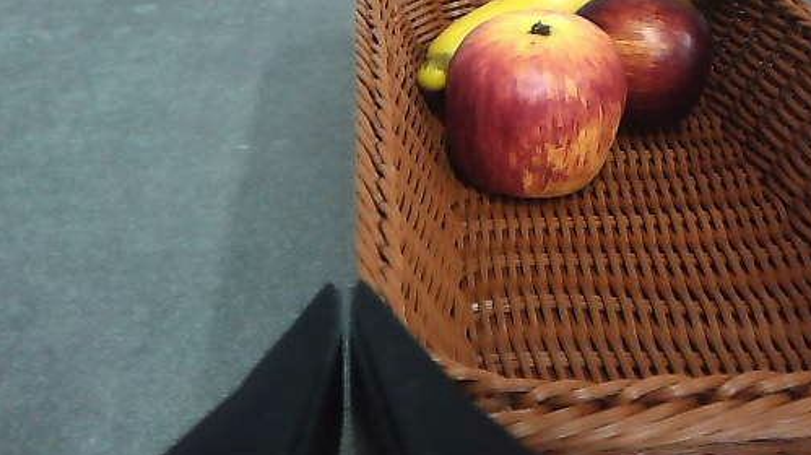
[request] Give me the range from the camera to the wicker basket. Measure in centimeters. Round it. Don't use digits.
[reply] Twenty-five centimetres.
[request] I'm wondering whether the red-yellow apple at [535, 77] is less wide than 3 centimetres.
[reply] No.
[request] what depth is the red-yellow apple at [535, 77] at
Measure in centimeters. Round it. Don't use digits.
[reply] Twenty-seven centimetres.
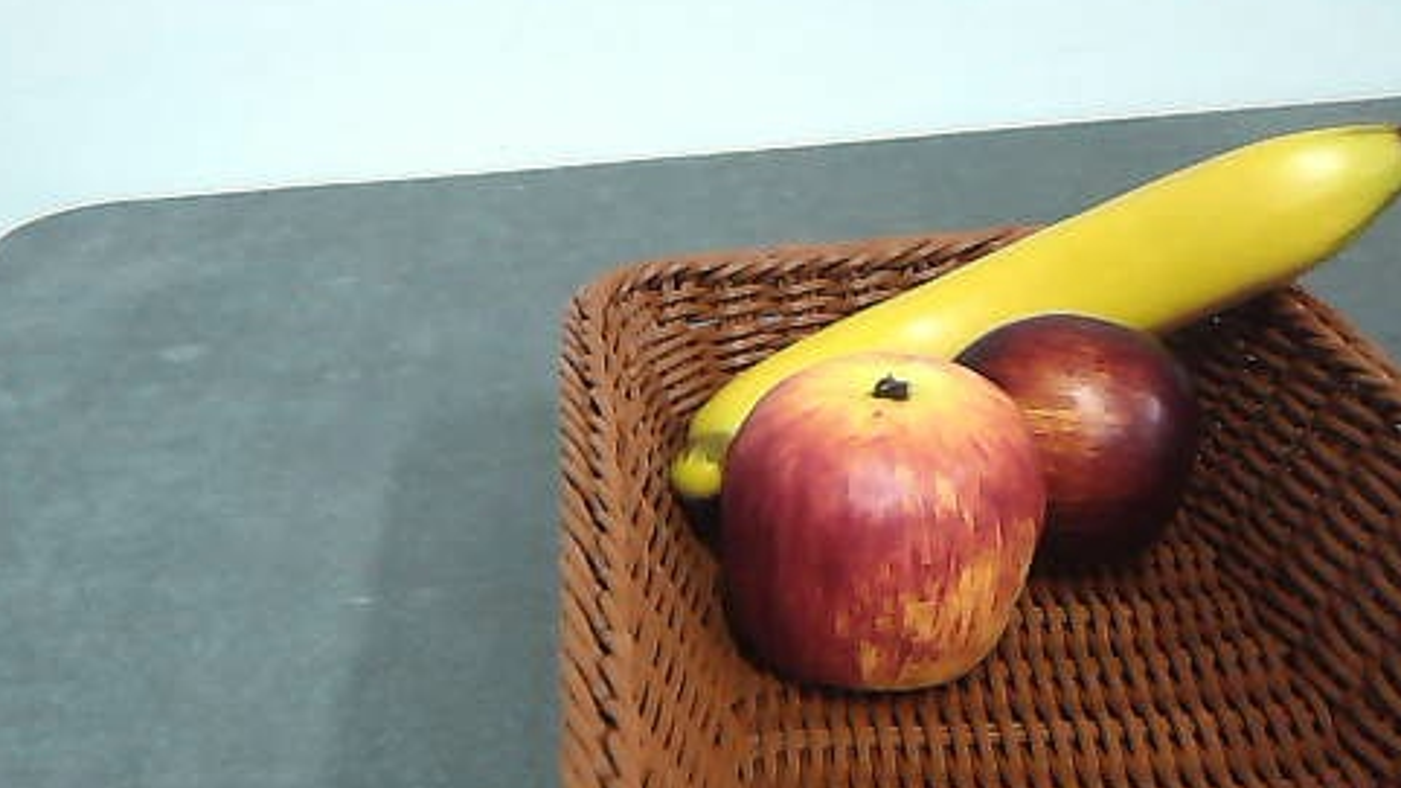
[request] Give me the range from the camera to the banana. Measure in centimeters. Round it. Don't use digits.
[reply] Thirty-three centimetres.
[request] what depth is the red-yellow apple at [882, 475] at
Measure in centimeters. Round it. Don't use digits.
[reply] Twenty-seven centimetres.
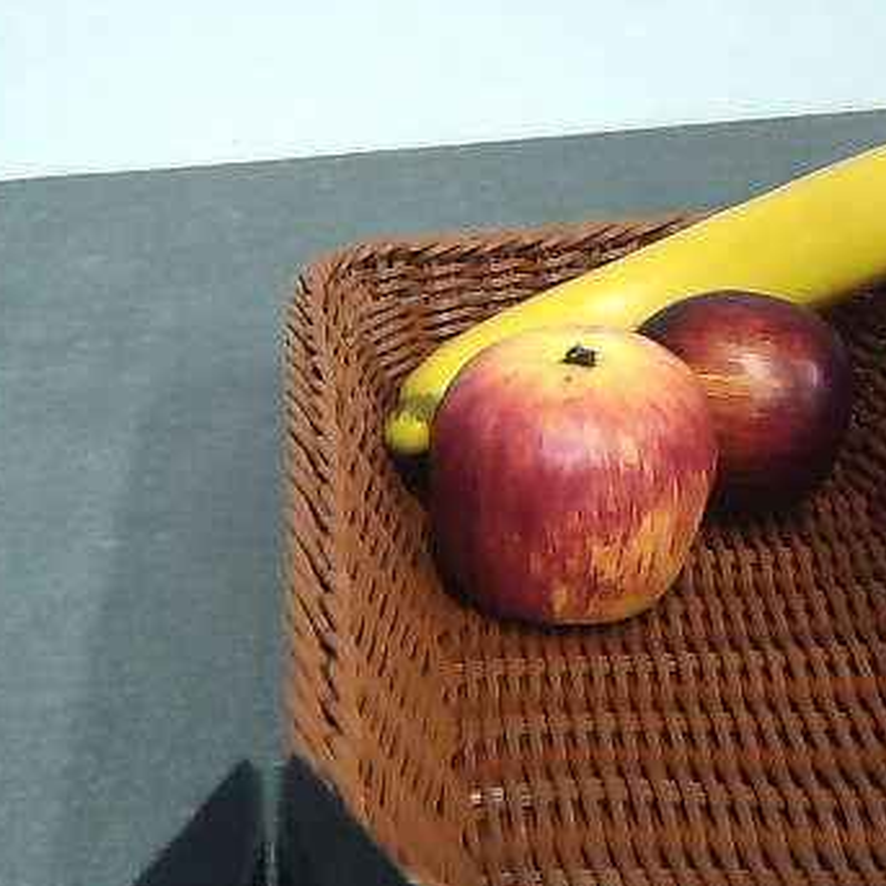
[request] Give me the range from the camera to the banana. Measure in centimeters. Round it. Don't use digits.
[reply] Thirty-three centimetres.
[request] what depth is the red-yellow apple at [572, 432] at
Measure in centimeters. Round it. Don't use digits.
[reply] Twenty-seven centimetres.
